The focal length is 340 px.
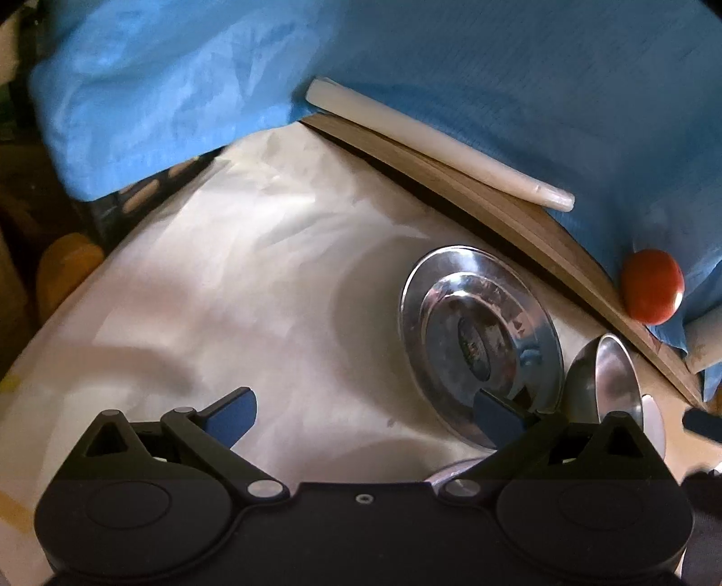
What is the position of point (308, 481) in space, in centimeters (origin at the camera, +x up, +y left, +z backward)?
(-8.5, 2.8, -15.5)

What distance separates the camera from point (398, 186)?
247mm

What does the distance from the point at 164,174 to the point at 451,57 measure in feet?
0.649

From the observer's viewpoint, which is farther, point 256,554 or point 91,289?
point 91,289

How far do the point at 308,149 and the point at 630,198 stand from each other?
27.5 cm

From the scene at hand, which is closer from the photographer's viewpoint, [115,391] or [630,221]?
[115,391]

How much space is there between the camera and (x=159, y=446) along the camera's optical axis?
7.9 cm

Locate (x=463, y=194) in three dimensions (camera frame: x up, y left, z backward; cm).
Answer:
(7.9, -6.7, -21.1)

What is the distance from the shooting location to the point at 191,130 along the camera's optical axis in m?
0.138

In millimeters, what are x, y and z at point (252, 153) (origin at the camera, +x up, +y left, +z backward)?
(109, 76, -205)

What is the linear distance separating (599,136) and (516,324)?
0.173 m

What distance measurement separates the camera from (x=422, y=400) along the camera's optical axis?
0.202 m

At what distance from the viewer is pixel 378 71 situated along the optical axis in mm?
176

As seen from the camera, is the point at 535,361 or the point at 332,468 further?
the point at 535,361

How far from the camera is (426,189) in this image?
0.811 ft

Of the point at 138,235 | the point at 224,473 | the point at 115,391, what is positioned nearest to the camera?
the point at 224,473

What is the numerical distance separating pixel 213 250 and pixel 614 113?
299mm

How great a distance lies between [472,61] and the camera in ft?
0.549

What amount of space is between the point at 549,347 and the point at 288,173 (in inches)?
9.56

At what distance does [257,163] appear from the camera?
0.693 feet

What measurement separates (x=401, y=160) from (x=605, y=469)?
205 mm

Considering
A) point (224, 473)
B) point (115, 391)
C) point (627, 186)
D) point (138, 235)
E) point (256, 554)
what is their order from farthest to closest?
1. point (627, 186)
2. point (138, 235)
3. point (115, 391)
4. point (224, 473)
5. point (256, 554)

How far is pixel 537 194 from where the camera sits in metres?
0.225
